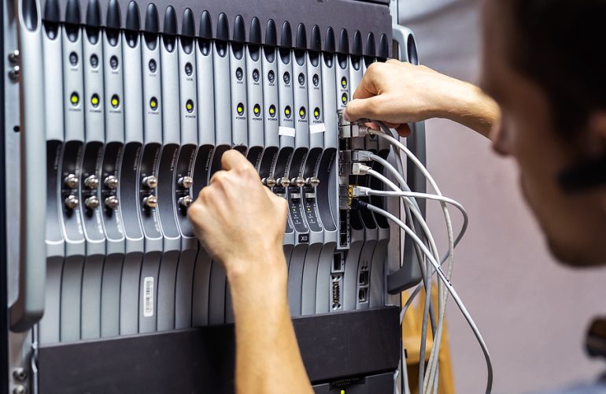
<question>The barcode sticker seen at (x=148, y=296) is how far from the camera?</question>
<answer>It's roughly 1.37m from the lens.</answer>
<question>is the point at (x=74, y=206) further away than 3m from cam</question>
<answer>no</answer>
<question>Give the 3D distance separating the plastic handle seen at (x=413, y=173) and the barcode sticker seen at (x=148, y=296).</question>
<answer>roughly 0.43m</answer>
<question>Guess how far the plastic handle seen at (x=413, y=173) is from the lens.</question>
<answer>Maybe 1.56m.</answer>
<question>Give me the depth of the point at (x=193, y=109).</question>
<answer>Close to 1.39m.</answer>
